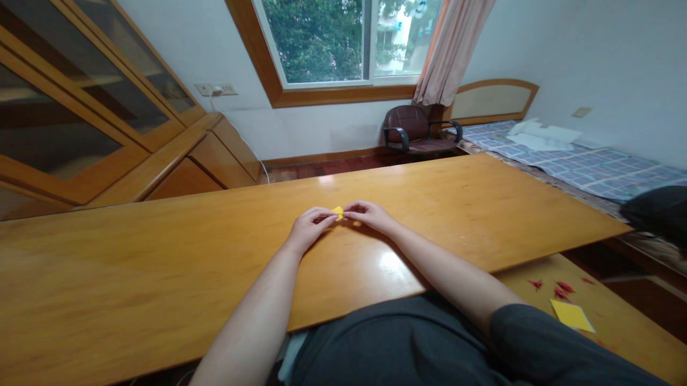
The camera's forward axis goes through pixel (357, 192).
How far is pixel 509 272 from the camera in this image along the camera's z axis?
597mm

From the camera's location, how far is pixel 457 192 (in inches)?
21.29

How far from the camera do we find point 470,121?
1743 mm

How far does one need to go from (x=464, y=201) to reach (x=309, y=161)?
171.9 centimetres

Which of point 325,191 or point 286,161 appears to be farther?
point 286,161

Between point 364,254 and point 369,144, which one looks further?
point 369,144

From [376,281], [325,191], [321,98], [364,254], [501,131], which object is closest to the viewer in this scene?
[376,281]

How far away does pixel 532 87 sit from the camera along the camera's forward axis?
1649mm

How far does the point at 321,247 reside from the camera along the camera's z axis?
38.8 centimetres

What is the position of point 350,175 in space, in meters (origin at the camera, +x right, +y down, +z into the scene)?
(-0.025, -0.084, 0.620)

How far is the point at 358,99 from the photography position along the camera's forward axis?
1486 millimetres

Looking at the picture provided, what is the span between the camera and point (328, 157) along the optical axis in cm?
187.7

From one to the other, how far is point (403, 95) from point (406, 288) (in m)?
1.900

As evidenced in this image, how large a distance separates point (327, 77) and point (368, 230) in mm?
5730

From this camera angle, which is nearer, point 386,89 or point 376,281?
point 376,281

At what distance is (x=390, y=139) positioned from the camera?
63.92 inches

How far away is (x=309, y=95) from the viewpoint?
1.387 meters

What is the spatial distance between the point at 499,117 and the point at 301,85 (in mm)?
2067

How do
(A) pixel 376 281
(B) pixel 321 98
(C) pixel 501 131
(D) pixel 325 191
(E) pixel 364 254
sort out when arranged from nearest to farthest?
(A) pixel 376 281, (E) pixel 364 254, (D) pixel 325 191, (B) pixel 321 98, (C) pixel 501 131

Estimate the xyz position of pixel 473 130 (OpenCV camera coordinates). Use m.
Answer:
(1.132, -0.806, 1.632)

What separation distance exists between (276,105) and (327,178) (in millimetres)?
1355

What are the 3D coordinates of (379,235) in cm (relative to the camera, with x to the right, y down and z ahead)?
(5.7, 14.5, 42.4)

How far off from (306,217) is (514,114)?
104.24 inches
